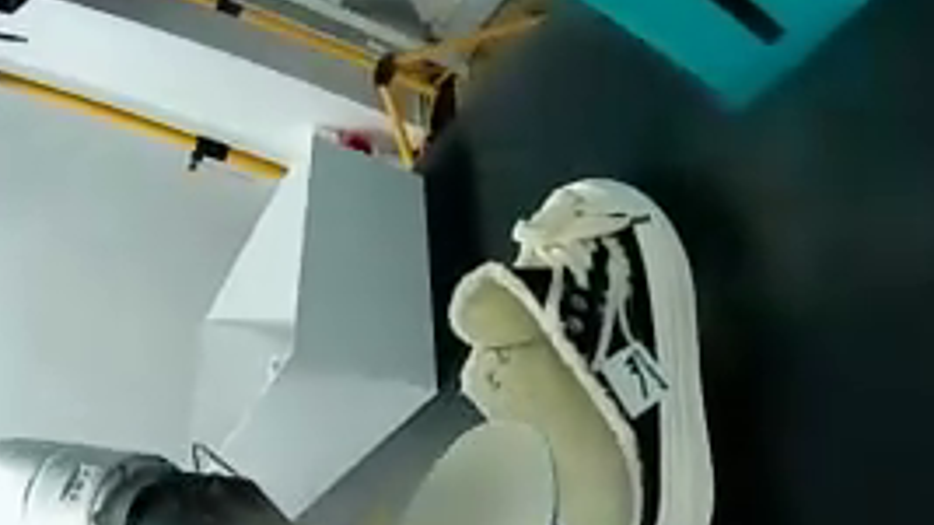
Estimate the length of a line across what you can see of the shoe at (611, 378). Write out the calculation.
Physical span ≈ 13.0 cm
Edge pixels: (467, 393), (697, 370)
Span in the image = √((697 − 467)² + (393 − 370)²) = 231 px
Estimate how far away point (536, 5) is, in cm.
216.7
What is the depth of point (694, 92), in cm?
45.3
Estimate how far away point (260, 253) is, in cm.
88.8
